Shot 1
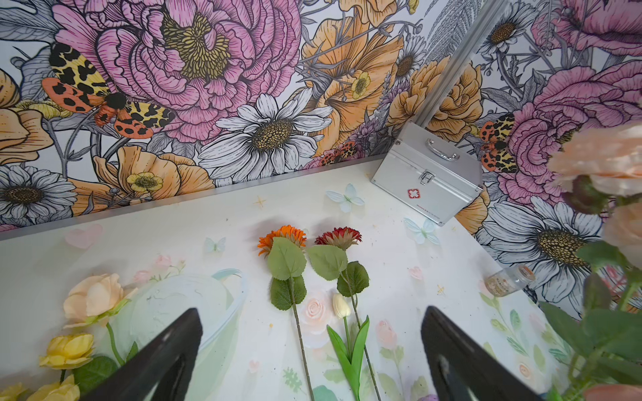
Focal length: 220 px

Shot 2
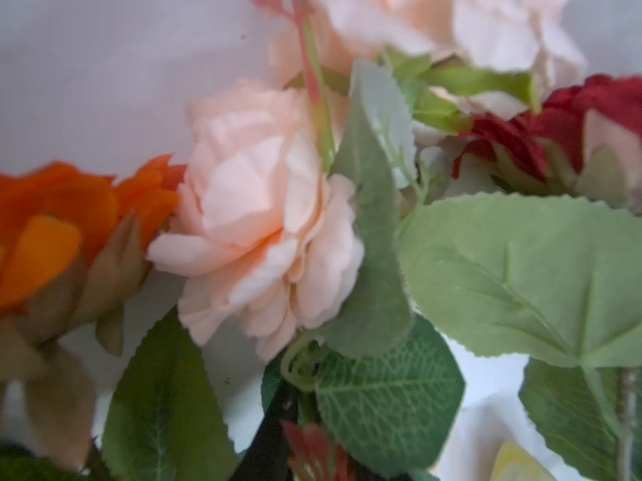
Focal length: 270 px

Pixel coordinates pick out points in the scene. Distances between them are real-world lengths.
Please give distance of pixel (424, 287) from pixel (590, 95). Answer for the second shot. Between pixel (424, 287) and pixel (590, 95), the distance is 2.7 in.
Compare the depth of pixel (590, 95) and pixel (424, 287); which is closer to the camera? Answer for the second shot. Out of pixel (590, 95) and pixel (424, 287), closest to the camera is pixel (590, 95).
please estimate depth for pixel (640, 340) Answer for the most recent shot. Along the camera's viewing axis, pixel (640, 340) is 3.2 in out.
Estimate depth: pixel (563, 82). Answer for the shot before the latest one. The range from the camera to pixel (563, 82) is 20.6 in.
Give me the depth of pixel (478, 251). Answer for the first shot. The distance from the camera to pixel (478, 251) comes out to 26.4 in.
